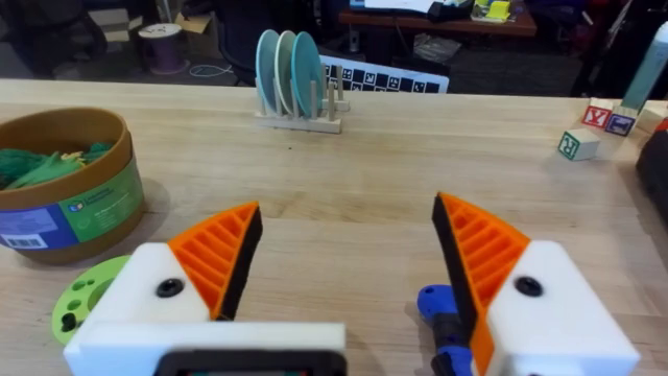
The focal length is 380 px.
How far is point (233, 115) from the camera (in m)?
0.583
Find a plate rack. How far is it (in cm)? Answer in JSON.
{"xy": [301, 123], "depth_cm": 54.0}
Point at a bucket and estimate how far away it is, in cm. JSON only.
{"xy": [63, 198], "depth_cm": 31.0}
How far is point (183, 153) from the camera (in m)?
0.504
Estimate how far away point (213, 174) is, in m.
0.468
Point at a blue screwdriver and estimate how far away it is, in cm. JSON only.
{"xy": [444, 312], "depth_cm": 28.5}
